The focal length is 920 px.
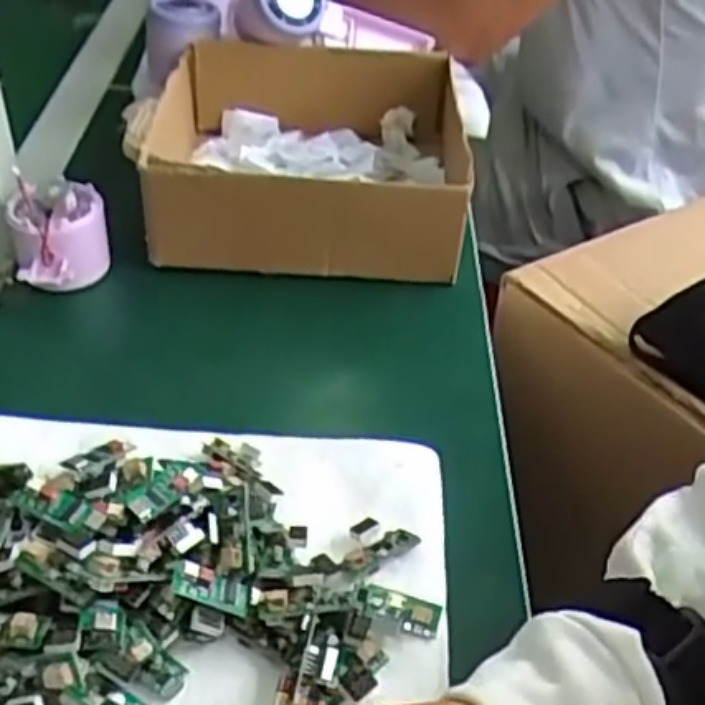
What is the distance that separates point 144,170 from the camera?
539 millimetres

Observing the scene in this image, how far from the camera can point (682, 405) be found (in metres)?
0.511

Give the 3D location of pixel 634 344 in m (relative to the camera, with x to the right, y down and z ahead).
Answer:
(0.164, -0.005, 0.536)

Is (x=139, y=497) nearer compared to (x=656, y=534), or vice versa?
(x=656, y=534)

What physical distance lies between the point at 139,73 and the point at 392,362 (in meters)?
0.335

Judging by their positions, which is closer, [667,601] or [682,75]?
[667,601]

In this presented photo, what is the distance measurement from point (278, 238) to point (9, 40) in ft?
2.049

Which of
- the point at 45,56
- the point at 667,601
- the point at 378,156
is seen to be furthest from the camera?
the point at 45,56

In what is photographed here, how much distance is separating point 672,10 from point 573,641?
0.711 metres

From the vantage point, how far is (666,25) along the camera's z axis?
84.6cm

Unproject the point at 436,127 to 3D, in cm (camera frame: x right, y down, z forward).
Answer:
(6.5, -17.3, 70.8)

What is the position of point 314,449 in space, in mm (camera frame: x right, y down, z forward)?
(-19, 48, 453)

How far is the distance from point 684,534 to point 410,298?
0.921ft

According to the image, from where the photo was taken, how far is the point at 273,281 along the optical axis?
1.912 ft

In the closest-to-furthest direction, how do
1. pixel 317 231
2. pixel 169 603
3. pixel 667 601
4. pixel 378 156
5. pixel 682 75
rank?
1. pixel 667 601
2. pixel 169 603
3. pixel 317 231
4. pixel 378 156
5. pixel 682 75

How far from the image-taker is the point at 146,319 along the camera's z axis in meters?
0.573

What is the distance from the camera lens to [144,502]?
38.7 centimetres

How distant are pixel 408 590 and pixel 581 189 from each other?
0.684 m

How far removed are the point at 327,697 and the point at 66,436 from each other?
0.189 metres

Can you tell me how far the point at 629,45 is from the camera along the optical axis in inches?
33.93

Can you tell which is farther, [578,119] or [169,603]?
[578,119]

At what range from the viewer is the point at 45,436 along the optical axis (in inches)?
17.77

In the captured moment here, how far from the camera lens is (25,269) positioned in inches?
21.17
